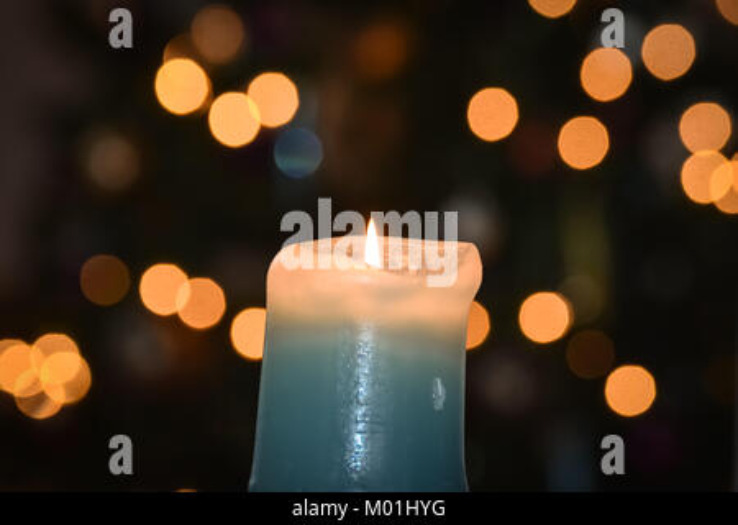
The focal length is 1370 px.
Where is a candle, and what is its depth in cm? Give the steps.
Pixel: (364, 369)
Edge pixels: (335, 488), (397, 238)
Span in the image = √((397 − 335)² + (488 − 238)²) = 258 px
Real span ≈ 8.5 cm
Depth = focal length × real span ÷ span in the image = 1370 × 8.5 ÷ 258 = 45.1 cm
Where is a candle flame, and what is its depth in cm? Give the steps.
Pixel: (371, 246)
Edge pixels: (371, 219), (374, 266)
Span in the image = √((374 − 371)² + (266 − 219)²) = 47 px
Real span ≈ 1.6 cm
Depth = focal length × real span ÷ span in the image = 1370 × 1.6 ÷ 47 = 46.6 cm
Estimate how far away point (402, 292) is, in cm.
45.1
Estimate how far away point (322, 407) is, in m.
0.448
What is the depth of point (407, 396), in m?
0.449
